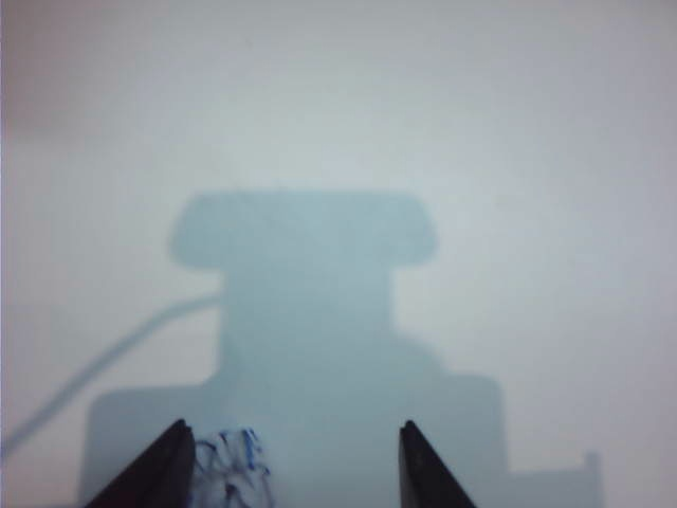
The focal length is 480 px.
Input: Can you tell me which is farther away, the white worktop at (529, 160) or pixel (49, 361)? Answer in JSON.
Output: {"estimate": "white worktop at (529, 160)"}
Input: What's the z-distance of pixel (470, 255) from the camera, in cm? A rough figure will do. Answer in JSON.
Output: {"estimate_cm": 17}
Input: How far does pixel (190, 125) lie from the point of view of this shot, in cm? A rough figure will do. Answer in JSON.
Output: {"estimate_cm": 16}
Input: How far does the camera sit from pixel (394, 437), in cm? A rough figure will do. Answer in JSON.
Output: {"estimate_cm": 15}
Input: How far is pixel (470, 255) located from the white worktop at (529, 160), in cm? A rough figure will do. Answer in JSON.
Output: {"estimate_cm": 5}
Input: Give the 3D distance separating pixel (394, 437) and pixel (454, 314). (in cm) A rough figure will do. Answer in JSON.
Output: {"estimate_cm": 4}
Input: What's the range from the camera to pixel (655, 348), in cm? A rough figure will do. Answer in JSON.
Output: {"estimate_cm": 17}
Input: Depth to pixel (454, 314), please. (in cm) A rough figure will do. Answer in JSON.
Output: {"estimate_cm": 16}
